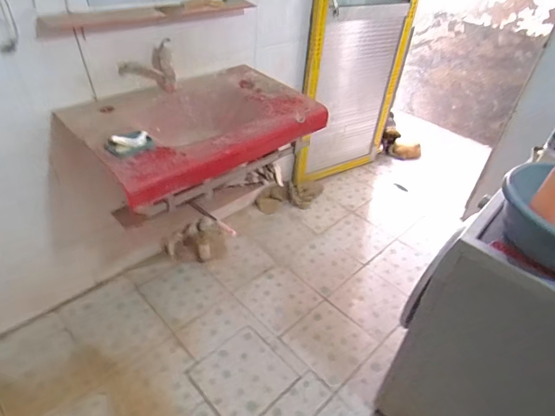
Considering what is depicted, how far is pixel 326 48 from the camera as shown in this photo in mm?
2082

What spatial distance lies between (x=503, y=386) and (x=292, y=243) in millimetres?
1130

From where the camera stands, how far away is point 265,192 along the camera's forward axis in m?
2.18

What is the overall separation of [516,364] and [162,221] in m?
1.35

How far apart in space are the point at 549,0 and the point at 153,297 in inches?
106.42

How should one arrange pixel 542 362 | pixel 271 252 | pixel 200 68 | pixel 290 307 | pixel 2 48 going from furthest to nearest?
pixel 271 252, pixel 290 307, pixel 200 68, pixel 2 48, pixel 542 362

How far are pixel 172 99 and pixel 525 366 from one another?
1289mm

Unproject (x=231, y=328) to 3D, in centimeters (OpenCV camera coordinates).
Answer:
(-18.9, 49.3, 150.7)

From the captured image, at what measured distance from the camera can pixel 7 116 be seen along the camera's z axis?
1103 millimetres

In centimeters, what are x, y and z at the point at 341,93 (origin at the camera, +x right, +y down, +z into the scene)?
(37.3, -67.2, 216.8)

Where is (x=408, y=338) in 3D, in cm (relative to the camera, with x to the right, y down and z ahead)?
(39.0, 38.7, 109.8)

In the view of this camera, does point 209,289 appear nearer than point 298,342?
No

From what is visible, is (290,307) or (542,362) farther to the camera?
(290,307)

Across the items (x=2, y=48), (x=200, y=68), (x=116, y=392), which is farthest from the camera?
(x=200, y=68)

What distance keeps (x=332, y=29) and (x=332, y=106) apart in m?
0.43

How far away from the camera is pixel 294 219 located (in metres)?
2.02

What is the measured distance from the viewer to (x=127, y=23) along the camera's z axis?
117.6 centimetres

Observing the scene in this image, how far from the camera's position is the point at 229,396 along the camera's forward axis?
1.30m

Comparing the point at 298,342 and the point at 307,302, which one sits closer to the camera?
the point at 298,342

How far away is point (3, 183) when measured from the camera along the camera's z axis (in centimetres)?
119.1

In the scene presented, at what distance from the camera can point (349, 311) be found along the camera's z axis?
162.7 centimetres

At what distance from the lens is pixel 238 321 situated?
1541mm

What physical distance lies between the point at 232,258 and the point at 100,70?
3.165 ft
